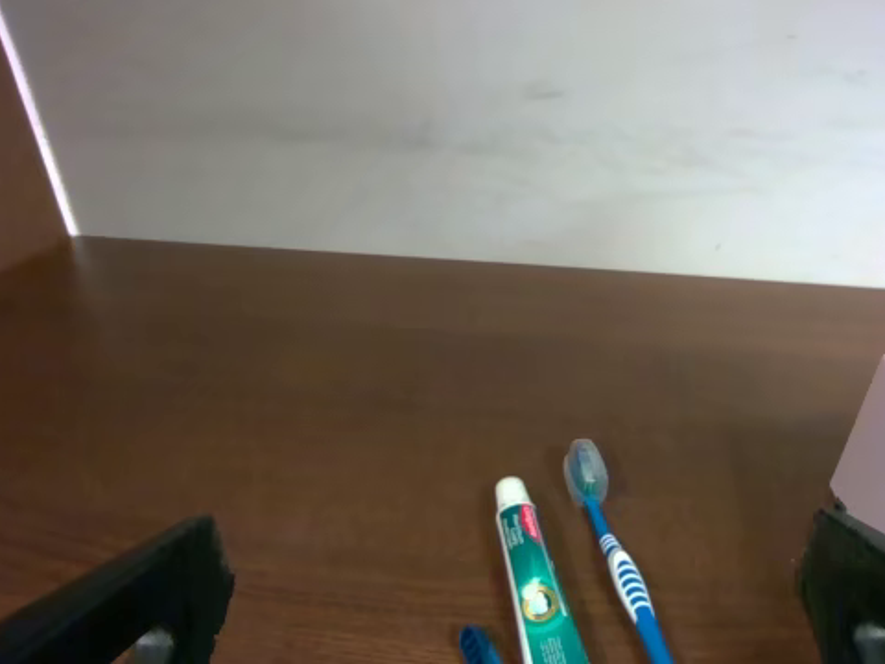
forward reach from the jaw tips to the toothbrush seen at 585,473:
7.5 inches
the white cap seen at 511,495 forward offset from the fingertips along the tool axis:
6.7 inches
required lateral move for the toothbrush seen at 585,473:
Right
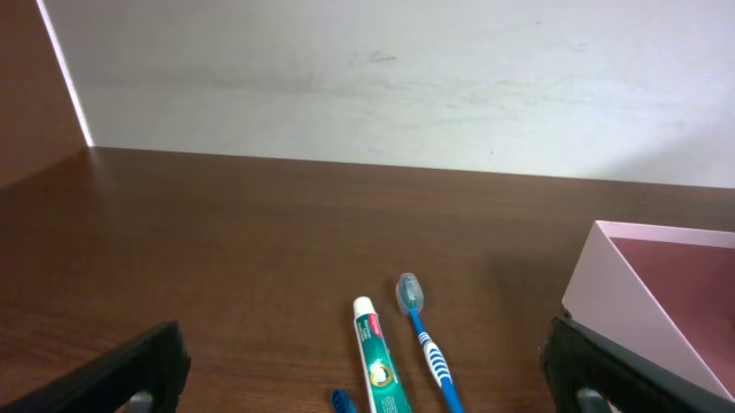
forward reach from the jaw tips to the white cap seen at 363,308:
6.7 inches
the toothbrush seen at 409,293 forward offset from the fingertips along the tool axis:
7.6 inches
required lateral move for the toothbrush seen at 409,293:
Right
